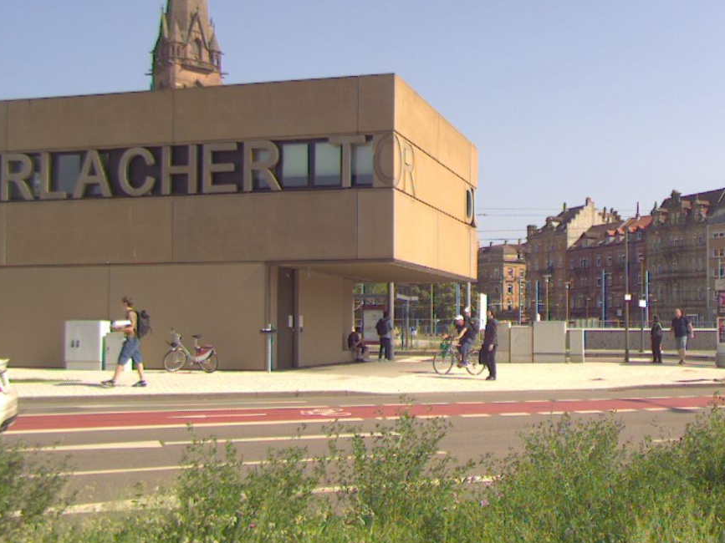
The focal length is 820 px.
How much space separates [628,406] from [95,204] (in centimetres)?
1682

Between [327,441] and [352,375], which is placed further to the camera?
[352,375]

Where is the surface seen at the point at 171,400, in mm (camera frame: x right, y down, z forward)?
(-3152, 2094, 14390)

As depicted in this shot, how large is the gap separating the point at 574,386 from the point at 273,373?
22.8ft

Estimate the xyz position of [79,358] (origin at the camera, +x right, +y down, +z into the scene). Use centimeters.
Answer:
(-764, 233, 2400)

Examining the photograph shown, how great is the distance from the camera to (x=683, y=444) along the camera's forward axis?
567 centimetres

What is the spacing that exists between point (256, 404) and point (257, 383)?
3904 millimetres

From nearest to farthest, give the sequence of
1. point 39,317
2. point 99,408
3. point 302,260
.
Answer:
point 99,408
point 302,260
point 39,317

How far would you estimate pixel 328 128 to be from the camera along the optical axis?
875 inches

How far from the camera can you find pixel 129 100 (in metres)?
24.4

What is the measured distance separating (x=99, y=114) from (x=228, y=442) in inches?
678

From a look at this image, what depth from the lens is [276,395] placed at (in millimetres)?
15474

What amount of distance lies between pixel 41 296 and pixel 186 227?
4.90 meters

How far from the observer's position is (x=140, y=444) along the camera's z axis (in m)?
9.61

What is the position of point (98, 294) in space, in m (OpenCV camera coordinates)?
(-7.26, 0.66, 24.49)

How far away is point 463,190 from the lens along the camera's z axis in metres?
29.2

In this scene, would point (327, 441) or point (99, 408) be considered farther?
point (99, 408)

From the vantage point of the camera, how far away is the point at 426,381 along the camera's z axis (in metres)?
18.6

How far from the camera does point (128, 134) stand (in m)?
24.5

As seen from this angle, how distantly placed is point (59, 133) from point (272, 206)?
275 inches

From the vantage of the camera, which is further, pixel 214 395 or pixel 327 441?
pixel 214 395

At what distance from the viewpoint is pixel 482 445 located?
942cm

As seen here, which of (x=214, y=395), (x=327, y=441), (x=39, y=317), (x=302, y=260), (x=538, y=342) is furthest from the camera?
(x=538, y=342)
